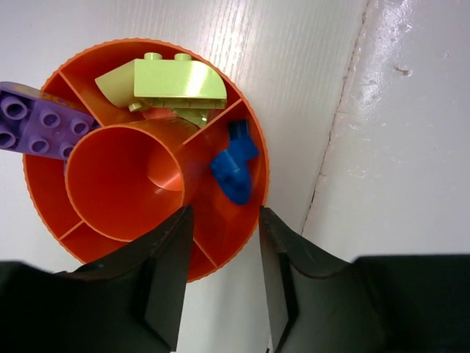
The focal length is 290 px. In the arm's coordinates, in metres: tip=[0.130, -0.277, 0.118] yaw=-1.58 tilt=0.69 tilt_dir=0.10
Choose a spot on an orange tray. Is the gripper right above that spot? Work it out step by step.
Orange tray: pixel (224, 224)
Spot straight below the gripper: (232, 194)
Offset right in the picture ≈ -0.007 m
Offset up in the picture ≈ -0.023 m
Picture right, in the arm's axes = (cos(yaw), sin(yaw)) = (cos(-1.58), sin(-1.58)) = (-0.009, -1.000)
Picture up, in the arm's axes = (-sin(yaw), cos(yaw)) = (1.000, -0.009)
Move = offset right × picture right + offset up × picture up = -0.007 × (-0.009, -1.000) + (-0.023) × (1.000, -0.009) = (-0.023, 0.007) m
Target = tip + move = (0.130, -0.277) + (-0.023, 0.007) = (0.107, -0.270) m
Distance to move = √((-0.023)² + 0.007²) = 0.024 m
Lined up (within 0.02 m)? 0.024 ≥ 0.02, so no
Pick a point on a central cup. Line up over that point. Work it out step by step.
Central cup: pixel (133, 173)
Spot straight below the gripper: (232, 194)
Offset right in the picture ≈ -0.072 m
Offset up in the picture ≈ 0.010 m
Picture right, in the arm's axes = (cos(yaw), sin(yaw)) = (cos(-1.58), sin(-1.58)) = (-0.009, -1.000)
Picture up, in the arm's axes = (-sin(yaw), cos(yaw)) = (1.000, -0.009)
Move = offset right × picture right + offset up × picture up = -0.072 × (-0.009, -1.000) + 0.010 × (1.000, -0.009) = (0.011, 0.072) m
Target = tip + move = (0.130, -0.277) + (0.011, 0.072) = (0.141, -0.205) m
Distance to move = √(0.011² + 0.072²) = 0.073 m
Lined up before the move (within 0.02 m)? 0.073 ≥ 0.02, so no
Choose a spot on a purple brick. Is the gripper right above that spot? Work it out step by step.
Purple brick: pixel (41, 124)
Spot straight below the gripper: (232, 194)
Offset right in the picture ≈ -0.093 m
Offset up in the picture ≈ 0.045 m
Picture right, in the arm's axes = (cos(yaw), sin(yaw)) = (cos(-1.58), sin(-1.58)) = (-0.009, -1.000)
Picture up, in the arm's axes = (-sin(yaw), cos(yaw)) = (1.000, -0.009)
Move = offset right × picture right + offset up × picture up = -0.093 × (-0.009, -1.000) + 0.045 × (1.000, -0.009) = (0.046, 0.093) m
Target = tip + move = (0.130, -0.277) + (0.046, 0.093) = (0.176, -0.184) m
Distance to move = √(0.046² + 0.093²) = 0.104 m
Lined up (within 0.02 m)? 0.104 ≥ 0.02, so no
